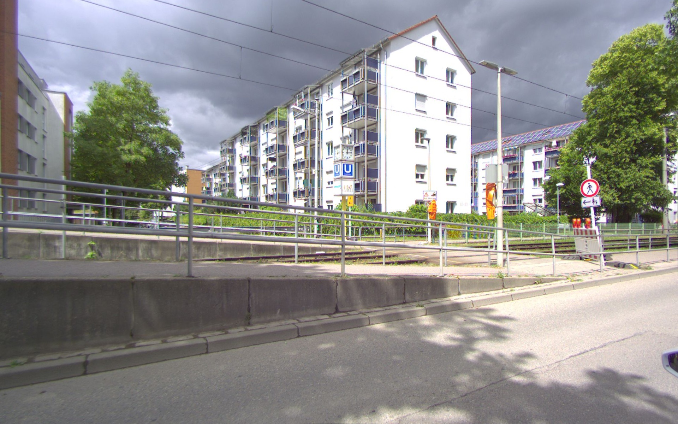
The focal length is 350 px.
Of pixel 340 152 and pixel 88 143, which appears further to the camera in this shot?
pixel 88 143

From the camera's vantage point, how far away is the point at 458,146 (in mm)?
31035

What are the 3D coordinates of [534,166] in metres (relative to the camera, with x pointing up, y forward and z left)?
(7.83, 59.48, -33.03)

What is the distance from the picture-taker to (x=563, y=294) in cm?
635

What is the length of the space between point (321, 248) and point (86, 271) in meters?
10.8

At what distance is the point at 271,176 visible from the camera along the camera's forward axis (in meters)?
43.0

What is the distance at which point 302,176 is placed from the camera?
1504 inches

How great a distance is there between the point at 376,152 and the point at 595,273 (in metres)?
20.3

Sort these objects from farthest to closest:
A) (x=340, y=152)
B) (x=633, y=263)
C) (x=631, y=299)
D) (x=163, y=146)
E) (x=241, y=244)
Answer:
(x=163, y=146) → (x=340, y=152) → (x=241, y=244) → (x=633, y=263) → (x=631, y=299)

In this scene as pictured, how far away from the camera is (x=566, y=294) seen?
6392 millimetres

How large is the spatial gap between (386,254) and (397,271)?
23.2 feet

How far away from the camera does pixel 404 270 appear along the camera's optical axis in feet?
19.6

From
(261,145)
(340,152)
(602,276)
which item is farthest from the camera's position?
(261,145)

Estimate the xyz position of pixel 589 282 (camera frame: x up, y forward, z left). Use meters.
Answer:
(-1.40, 7.43, -5.29)

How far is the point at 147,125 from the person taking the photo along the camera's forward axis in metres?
28.8

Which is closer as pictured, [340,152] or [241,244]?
[241,244]

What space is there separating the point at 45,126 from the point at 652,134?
60.6 m

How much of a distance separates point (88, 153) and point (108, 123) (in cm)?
378

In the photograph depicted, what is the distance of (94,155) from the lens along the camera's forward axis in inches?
994

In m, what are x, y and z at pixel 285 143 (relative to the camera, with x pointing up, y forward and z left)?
(8.09, 41.00, 6.62)

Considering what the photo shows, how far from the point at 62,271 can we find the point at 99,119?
29287 mm

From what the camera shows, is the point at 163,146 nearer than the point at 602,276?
No

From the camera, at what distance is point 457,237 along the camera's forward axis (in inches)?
753
